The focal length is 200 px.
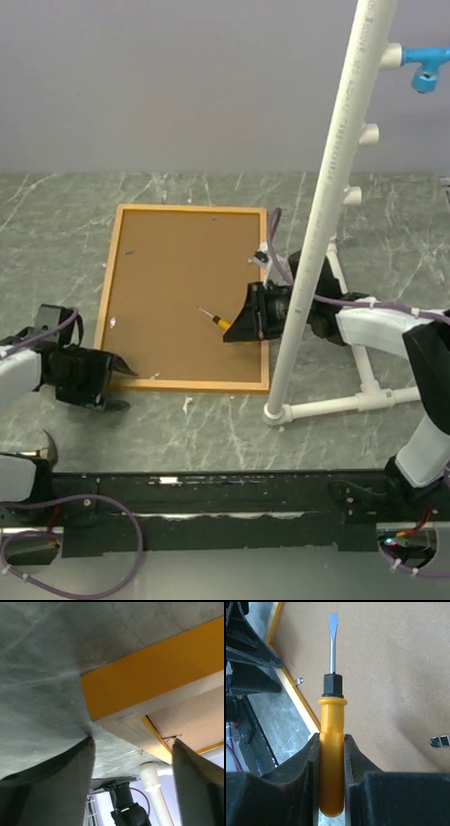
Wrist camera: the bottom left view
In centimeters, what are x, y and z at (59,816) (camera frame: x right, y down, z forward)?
(-2.1, 4.2, 8.5)

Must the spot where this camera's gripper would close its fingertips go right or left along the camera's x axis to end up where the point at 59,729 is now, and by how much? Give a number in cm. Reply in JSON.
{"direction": "left", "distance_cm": 4.6}

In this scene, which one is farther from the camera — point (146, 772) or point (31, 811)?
point (146, 772)

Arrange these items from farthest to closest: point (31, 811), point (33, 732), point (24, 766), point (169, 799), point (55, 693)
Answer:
point (169, 799) → point (24, 766) → point (33, 732) → point (55, 693) → point (31, 811)

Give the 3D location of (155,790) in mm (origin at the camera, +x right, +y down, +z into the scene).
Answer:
(82, 142, 364)

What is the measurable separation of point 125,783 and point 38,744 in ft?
1.63

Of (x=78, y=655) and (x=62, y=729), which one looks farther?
(x=62, y=729)

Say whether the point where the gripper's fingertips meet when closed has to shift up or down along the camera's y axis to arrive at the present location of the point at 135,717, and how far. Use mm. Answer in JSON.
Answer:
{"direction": "up", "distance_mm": 17}

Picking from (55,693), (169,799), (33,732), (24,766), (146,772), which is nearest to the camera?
(55,693)

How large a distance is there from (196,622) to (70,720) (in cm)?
7.9

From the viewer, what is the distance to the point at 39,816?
0.07 m

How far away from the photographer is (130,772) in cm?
49.1

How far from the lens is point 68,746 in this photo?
0.16 meters

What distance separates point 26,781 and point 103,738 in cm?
10.0

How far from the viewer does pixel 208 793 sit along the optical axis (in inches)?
2.30

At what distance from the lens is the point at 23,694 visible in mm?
82

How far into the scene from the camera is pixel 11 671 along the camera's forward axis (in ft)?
0.23

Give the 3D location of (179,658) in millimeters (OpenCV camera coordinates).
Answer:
(24, -20, 68)

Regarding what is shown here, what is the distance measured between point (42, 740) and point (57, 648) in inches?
3.26

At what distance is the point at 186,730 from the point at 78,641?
0.14 meters

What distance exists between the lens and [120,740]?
18.6 cm

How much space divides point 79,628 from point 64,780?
6.2cm

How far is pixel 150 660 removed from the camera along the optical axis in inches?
2.81

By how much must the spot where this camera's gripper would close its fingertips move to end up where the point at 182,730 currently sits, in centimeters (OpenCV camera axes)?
(4.7, -0.4, 2.3)

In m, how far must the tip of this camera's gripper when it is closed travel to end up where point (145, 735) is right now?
0.04

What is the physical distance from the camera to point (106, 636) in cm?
6.4

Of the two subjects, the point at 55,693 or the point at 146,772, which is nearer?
the point at 55,693
